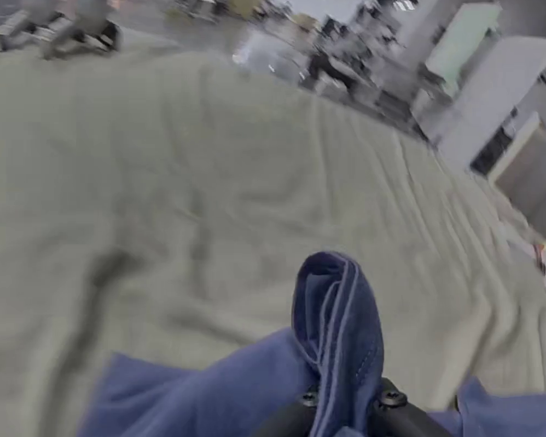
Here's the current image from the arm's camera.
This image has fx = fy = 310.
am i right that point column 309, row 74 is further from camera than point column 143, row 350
yes

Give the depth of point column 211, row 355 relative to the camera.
It's roughly 21.5 centimeters from the lens.

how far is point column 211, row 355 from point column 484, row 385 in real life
Around 30.0 centimeters.

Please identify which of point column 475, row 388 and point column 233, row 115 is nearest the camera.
Point column 475, row 388, it seems.

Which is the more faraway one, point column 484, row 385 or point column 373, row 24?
That's point column 373, row 24.

